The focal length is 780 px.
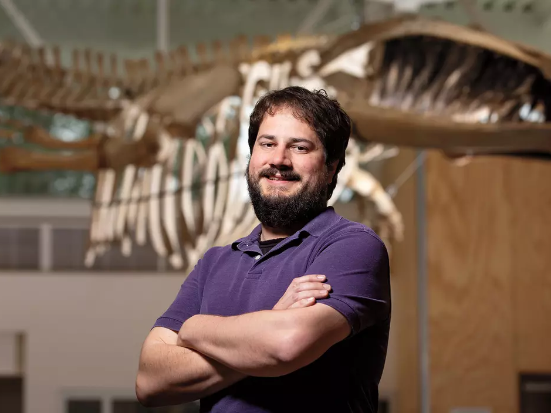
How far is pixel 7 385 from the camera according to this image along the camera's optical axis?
27.1ft

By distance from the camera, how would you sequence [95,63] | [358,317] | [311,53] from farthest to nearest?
[95,63]
[311,53]
[358,317]

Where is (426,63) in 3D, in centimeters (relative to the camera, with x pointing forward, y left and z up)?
(427, -82, 78)

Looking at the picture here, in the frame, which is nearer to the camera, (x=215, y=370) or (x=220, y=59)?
(x=215, y=370)

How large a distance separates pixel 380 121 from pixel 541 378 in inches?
151

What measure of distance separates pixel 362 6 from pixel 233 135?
3596 millimetres

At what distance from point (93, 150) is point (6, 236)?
14.9 ft

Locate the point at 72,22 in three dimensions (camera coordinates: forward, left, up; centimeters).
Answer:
(813, 213, 193)

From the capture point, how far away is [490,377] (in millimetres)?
6688

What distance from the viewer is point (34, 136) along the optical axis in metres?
3.83

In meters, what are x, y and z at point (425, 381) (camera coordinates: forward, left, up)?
(4.71, -0.90, -1.05)

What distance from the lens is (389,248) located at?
5894mm

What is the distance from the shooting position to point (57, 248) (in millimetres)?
7986

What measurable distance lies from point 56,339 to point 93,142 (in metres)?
4.20

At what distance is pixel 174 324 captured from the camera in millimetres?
1700

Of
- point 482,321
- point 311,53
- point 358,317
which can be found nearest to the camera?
point 358,317

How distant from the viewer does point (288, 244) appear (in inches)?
62.1

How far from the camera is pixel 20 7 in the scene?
26.4 feet

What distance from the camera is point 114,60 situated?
4758 mm

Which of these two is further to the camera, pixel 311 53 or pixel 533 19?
pixel 533 19

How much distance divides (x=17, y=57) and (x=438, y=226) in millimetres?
3946

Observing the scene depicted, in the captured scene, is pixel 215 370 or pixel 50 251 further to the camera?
pixel 50 251

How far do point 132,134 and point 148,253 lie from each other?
155 inches
